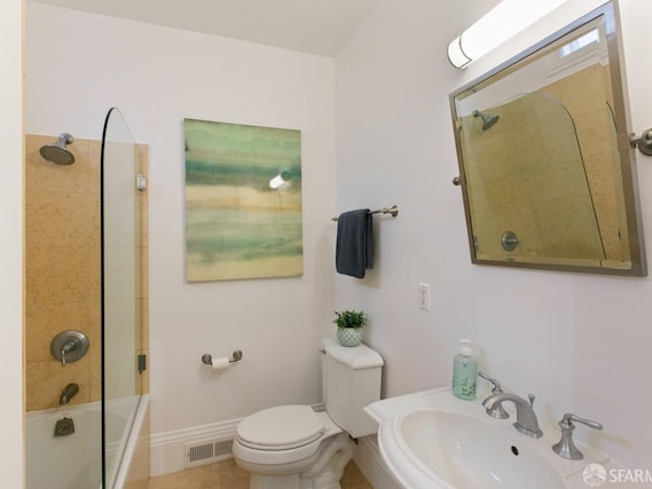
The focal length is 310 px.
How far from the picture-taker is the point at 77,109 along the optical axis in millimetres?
1598

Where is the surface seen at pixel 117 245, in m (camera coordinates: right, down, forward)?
(-0.89, 0.00, 1.30)

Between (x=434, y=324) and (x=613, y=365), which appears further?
(x=434, y=324)

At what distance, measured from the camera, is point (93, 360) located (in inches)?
62.6

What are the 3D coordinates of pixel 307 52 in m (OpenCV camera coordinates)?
(-0.13, -1.27, 2.06)

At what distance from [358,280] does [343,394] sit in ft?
2.06

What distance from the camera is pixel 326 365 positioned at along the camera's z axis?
5.76 feet

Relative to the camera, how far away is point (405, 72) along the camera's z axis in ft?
4.81

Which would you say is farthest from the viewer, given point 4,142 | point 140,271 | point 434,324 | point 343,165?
point 343,165

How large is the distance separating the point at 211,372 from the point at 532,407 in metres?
1.62

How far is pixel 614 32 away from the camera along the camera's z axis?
2.39 feet

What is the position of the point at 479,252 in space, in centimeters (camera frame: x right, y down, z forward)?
(52, 3, 111)

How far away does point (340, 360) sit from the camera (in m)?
1.60

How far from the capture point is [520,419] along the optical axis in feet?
2.90

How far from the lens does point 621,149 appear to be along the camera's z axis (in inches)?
28.8

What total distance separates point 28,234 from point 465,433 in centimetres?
208

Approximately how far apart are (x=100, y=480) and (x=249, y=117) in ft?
6.15

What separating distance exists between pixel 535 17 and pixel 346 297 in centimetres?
155

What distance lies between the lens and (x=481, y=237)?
1.10m

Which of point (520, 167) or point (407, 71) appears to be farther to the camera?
point (407, 71)

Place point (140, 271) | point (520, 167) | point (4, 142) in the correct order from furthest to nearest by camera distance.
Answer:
point (140, 271)
point (520, 167)
point (4, 142)

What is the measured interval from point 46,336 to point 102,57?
4.88 feet
